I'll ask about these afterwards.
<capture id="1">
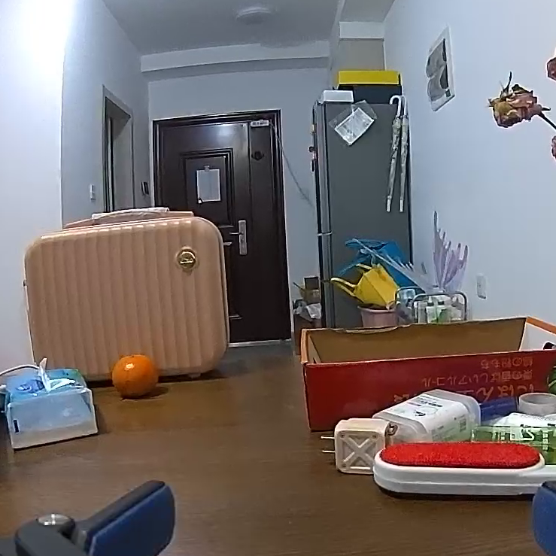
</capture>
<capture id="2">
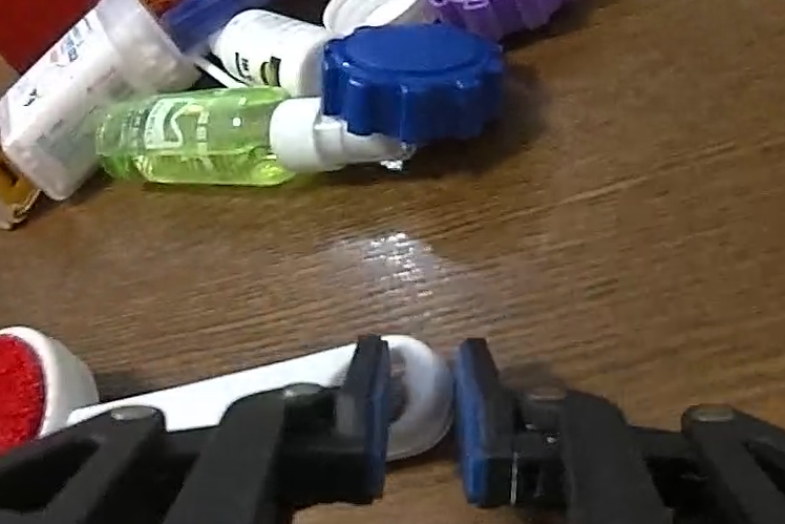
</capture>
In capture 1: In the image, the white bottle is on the right.
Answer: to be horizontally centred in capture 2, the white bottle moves right.
